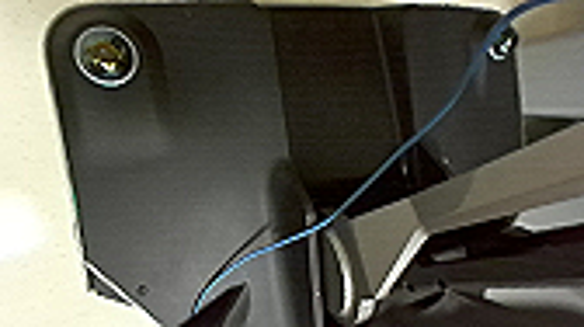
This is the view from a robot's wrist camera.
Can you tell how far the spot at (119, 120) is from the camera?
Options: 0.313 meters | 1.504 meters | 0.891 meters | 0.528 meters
0.313 meters
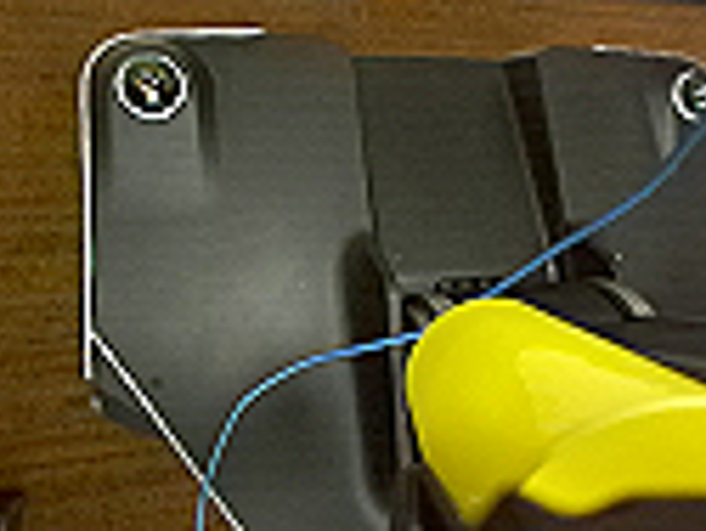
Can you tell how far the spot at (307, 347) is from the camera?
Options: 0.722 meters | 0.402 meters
0.402 meters
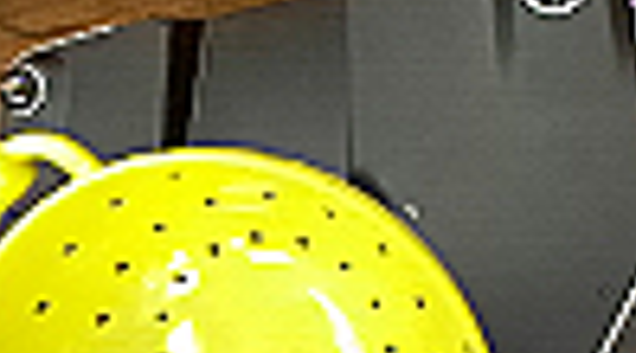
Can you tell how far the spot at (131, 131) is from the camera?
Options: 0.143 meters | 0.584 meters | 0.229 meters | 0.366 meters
0.584 meters
